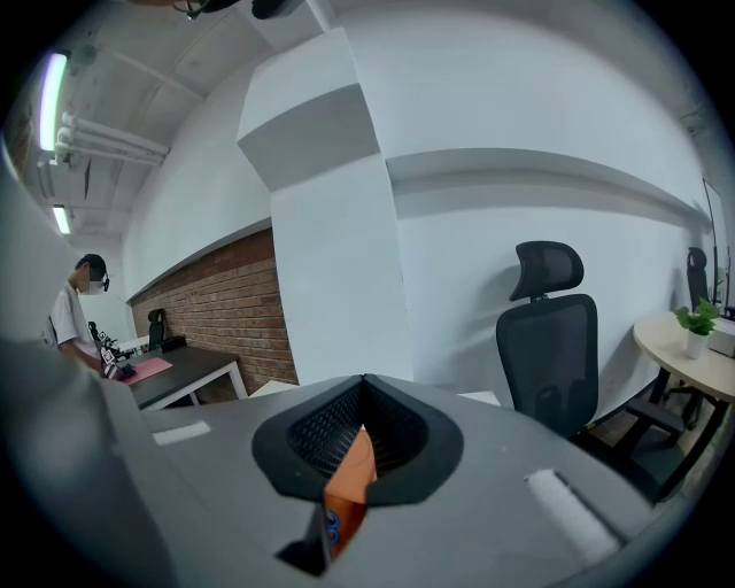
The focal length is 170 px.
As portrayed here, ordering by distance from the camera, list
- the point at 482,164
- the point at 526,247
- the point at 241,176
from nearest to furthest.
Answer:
the point at 526,247
the point at 482,164
the point at 241,176

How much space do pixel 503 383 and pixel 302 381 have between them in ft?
2.748

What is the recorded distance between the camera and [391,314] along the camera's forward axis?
0.476m

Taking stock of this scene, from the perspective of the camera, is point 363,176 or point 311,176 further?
point 311,176

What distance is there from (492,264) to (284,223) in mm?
748

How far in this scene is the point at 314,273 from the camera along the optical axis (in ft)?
1.709

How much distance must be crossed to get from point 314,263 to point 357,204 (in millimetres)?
217

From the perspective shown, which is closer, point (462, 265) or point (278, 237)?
point (278, 237)

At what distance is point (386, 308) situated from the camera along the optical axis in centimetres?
47.8

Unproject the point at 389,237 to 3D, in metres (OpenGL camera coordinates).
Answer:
(0.062, 0.144, -0.452)

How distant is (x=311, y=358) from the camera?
56.5 centimetres

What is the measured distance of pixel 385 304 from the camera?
477 millimetres

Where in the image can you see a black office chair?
(549, 333)

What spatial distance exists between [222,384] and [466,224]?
5.915ft

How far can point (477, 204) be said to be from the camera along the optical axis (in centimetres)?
53.8

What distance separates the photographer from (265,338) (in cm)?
85.8

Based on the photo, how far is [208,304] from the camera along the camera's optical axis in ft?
3.184

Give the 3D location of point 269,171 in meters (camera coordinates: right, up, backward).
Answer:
(-0.325, 0.397, -0.467)
